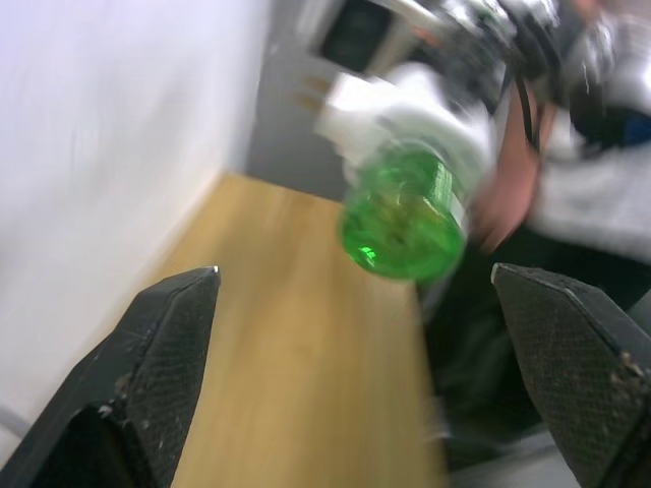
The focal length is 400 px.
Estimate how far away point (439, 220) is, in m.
0.14
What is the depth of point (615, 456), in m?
0.06
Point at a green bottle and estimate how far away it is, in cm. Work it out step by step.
Location: (403, 228)
Edges: (403, 142), (403, 278)
Span in the image = 278 - 142 = 136 px
Physical span ≈ 5.1 cm
Depth = focal length · physical span / span in the image = 400 · 5.1 / 136 = 15.0 cm
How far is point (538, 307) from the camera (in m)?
0.08
